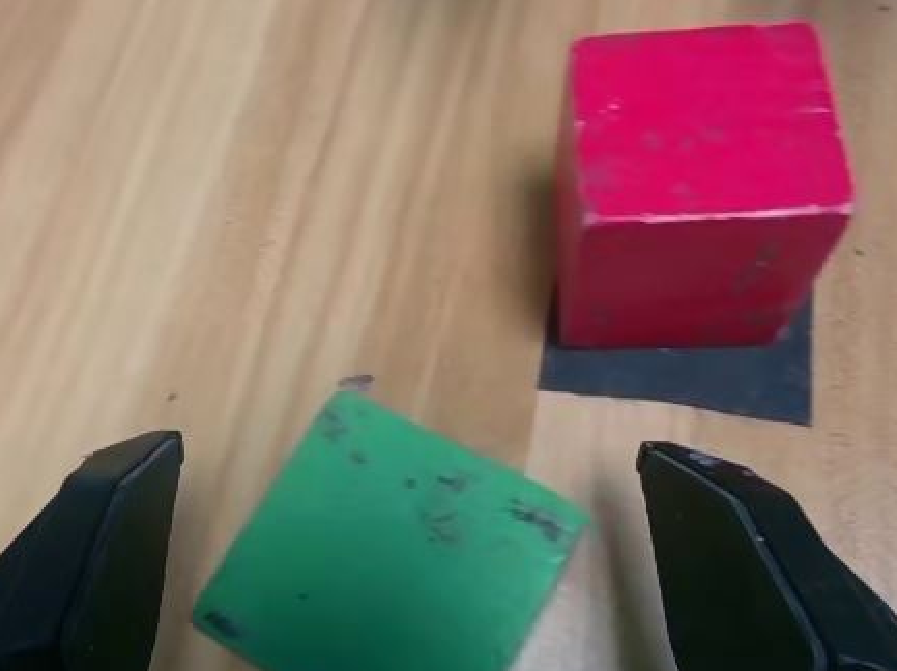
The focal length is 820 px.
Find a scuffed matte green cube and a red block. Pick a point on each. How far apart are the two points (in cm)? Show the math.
Scuffed matte green cube: pixel (388, 578), depth: about 10.7 cm
Red block: pixel (705, 195), depth: about 12.5 cm
Gap in the image plane: about 7.4 cm
Depth gap = 12.5 - 10.7 = 1.8 cm
Distance = sqrt(gap in the image plane^2 + depth gap^2) = sqrt(7.4^2 + 1.8^2) = 7.6 cm
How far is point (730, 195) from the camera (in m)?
0.124
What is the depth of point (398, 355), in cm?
16.7
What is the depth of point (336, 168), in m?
0.190
